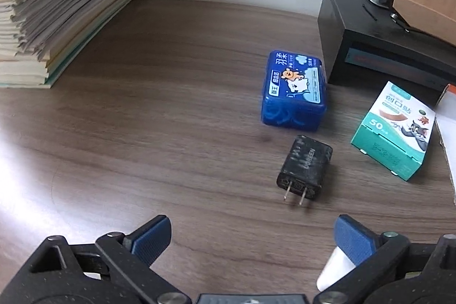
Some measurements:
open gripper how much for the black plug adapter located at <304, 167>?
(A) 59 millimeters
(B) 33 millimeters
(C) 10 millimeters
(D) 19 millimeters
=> (B) 33 millimeters
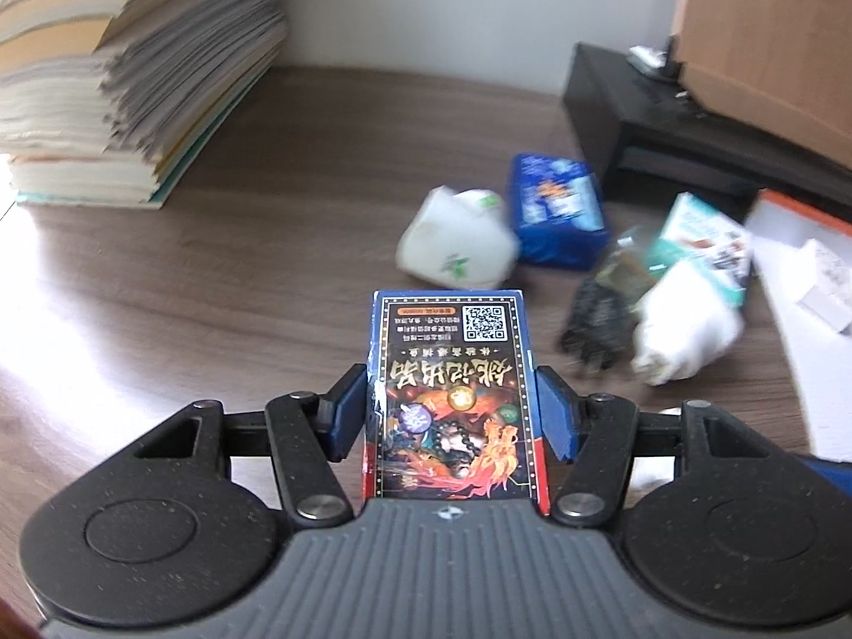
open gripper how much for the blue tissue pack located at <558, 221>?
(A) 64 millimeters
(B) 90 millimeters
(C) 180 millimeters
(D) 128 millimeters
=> (A) 64 millimeters
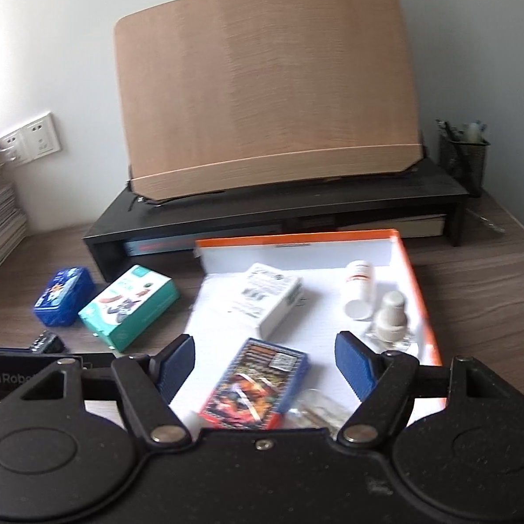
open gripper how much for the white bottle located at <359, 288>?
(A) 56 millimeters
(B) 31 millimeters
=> (B) 31 millimeters
